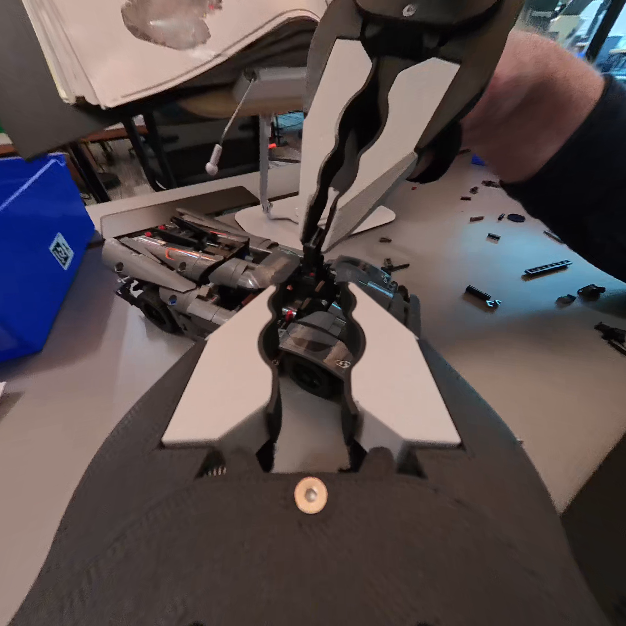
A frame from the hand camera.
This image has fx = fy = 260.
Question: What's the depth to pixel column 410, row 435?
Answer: 6.3 centimetres.

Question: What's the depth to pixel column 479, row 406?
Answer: 7.0 centimetres.

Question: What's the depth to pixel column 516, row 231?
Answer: 38.0 centimetres.

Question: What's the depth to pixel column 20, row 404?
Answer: 20.6 centimetres.

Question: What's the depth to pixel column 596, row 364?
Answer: 22.1 centimetres.

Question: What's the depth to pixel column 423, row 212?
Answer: 43.3 centimetres.

